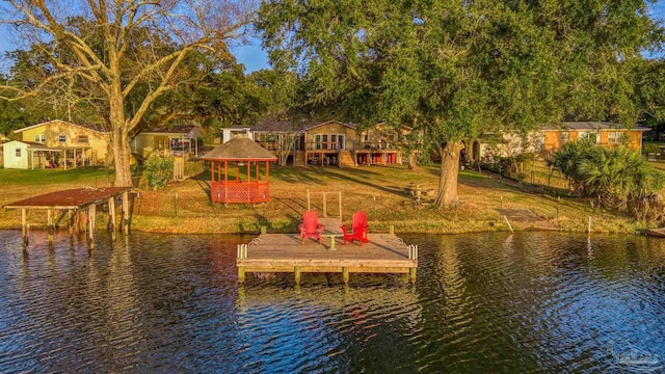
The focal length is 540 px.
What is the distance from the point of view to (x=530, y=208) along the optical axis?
40.2 meters

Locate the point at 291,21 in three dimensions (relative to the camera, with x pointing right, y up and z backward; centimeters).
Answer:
(-250, 1008, -3294)

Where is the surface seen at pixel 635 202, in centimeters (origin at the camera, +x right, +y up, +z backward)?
(2146, -107, -3838)

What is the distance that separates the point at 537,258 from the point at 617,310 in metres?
8.04

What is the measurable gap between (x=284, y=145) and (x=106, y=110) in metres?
19.8

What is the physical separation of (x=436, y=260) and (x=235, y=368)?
1492cm

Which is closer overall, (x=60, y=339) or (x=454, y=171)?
(x=60, y=339)

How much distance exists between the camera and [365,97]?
116 feet

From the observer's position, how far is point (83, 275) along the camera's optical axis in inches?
956

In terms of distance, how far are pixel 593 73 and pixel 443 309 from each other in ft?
71.2

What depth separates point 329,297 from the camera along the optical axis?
70.8 ft

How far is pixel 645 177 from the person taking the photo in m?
37.9

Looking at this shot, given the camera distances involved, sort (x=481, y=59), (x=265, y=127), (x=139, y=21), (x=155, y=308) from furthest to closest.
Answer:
(x=265, y=127) > (x=139, y=21) > (x=481, y=59) > (x=155, y=308)

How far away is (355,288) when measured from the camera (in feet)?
75.0

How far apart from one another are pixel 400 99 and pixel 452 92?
14.2 feet

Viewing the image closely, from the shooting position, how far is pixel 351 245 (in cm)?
2572

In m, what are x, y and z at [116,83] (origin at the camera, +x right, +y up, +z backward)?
(-16.34, 7.84, -41.06)

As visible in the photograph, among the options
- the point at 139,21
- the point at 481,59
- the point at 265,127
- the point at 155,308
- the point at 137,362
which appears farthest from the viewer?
the point at 265,127

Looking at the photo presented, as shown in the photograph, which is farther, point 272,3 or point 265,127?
point 265,127

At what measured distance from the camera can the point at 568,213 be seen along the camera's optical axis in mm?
38844

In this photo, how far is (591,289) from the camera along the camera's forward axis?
75.5 feet

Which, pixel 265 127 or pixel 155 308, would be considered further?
pixel 265 127

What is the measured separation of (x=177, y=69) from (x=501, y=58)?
27.8 m
